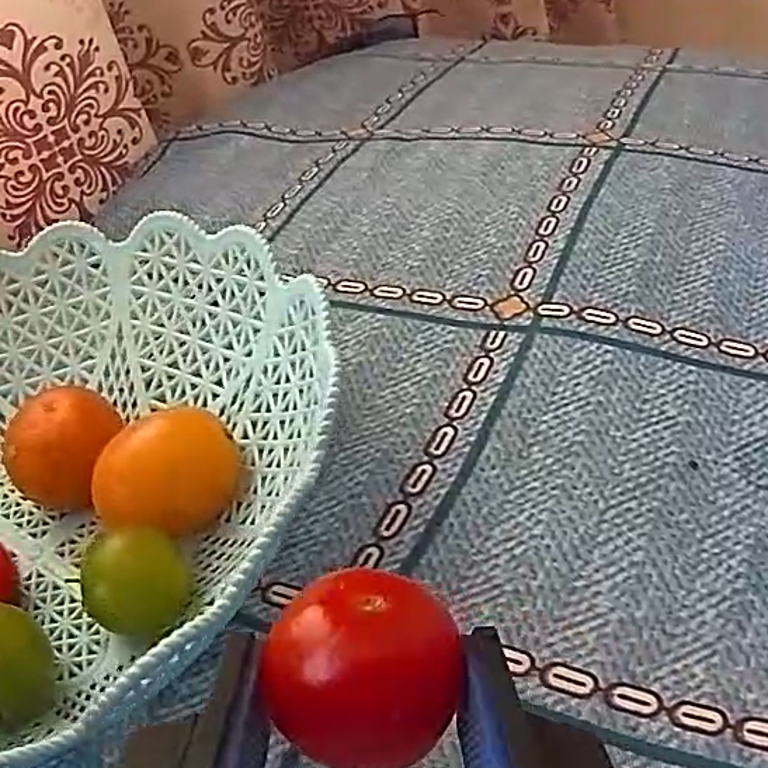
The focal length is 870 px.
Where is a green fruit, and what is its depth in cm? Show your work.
Pixel: (132, 570)
Endpoints: (136, 527), (136, 638)
Apparent size = 638 - 527 = 111 px
Actual size ≈ 2.9 cm
Distance from the camera = focal length × actual size / apparent size = 870 × 2.9 / 111 = 22.7 cm
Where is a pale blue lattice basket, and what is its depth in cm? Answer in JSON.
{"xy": [163, 316], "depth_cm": 28.8}
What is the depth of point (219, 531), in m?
0.24
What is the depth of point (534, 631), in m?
0.20
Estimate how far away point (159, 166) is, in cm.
45.2
